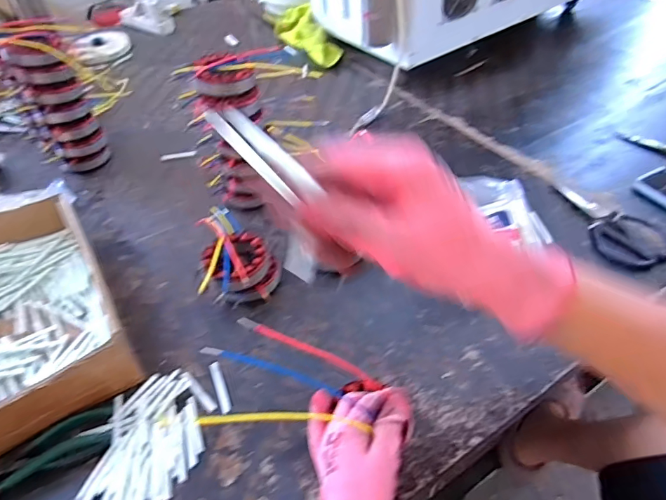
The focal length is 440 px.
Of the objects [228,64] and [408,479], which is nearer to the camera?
[408,479]

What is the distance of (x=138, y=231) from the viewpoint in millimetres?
711

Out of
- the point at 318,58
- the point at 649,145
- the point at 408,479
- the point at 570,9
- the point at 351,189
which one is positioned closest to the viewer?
the point at 351,189

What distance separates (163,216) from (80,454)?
1.289 ft

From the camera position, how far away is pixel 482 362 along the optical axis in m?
0.525

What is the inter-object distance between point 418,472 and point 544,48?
43.39 inches

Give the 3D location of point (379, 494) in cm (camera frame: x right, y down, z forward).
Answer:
(3.8, 19.8, 36.0)

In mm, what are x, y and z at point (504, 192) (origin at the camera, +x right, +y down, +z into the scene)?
(278, -94, 723)

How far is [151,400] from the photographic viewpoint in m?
0.495

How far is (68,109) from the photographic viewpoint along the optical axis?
0.756 m

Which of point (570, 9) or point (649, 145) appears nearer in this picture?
point (649, 145)

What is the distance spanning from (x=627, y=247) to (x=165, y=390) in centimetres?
63.6

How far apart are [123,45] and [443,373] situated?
1210 mm

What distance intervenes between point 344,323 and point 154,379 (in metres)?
0.241

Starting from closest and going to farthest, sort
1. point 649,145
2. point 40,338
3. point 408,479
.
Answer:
1. point 408,479
2. point 40,338
3. point 649,145

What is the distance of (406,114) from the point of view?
0.893m

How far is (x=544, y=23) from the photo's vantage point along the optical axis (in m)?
1.259

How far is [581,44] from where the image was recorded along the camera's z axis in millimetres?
1171

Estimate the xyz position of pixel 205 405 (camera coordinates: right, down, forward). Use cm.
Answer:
(-14.4, 17.5, 49.5)

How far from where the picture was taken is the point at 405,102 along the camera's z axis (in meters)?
0.947

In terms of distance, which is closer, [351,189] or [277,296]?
[351,189]

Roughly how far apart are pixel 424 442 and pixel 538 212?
1.344ft

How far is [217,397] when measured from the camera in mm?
502
